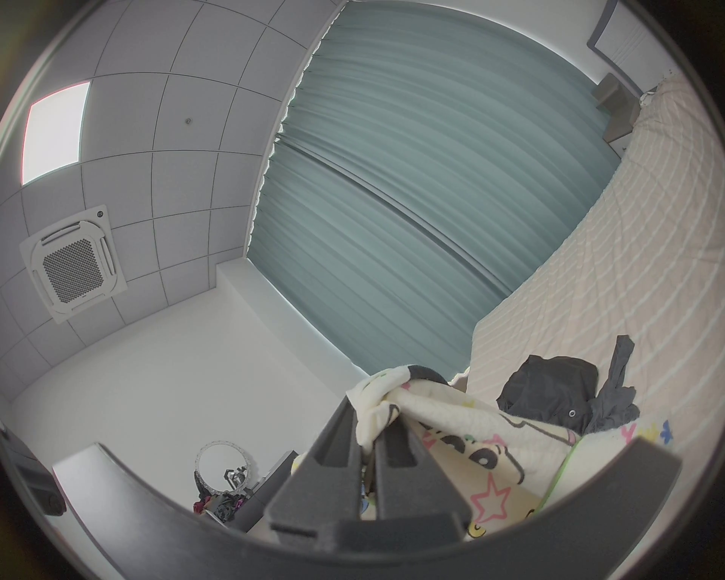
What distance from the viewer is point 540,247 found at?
985 millimetres

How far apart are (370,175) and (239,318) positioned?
7.223ft

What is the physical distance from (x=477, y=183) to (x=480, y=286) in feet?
2.299

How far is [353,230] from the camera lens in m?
1.605

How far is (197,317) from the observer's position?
1.926m

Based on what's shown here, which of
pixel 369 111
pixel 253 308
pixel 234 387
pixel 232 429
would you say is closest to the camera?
pixel 369 111

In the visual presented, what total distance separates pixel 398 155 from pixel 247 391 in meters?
2.492

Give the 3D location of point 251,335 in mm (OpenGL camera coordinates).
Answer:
(-1342, -547, -2145)

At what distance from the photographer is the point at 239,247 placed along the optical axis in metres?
2.364

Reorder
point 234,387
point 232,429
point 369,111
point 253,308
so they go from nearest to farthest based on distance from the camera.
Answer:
point 369,111 < point 232,429 < point 234,387 < point 253,308

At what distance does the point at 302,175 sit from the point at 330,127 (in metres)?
0.511

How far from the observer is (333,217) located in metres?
1.652

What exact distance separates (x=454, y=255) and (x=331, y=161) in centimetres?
124.8

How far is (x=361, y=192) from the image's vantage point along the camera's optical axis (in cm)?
144.2

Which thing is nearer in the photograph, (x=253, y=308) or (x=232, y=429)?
(x=232, y=429)

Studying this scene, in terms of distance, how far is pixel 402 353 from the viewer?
1.818 meters

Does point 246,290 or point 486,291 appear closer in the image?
point 486,291

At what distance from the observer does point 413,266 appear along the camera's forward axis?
1.470 m

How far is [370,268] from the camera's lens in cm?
165.5

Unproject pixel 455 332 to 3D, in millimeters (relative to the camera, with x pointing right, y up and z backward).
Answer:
(774, -348, -1490)

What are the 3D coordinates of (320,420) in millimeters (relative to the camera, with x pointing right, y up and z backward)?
(-431, -1370, -1795)

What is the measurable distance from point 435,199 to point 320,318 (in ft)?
5.463
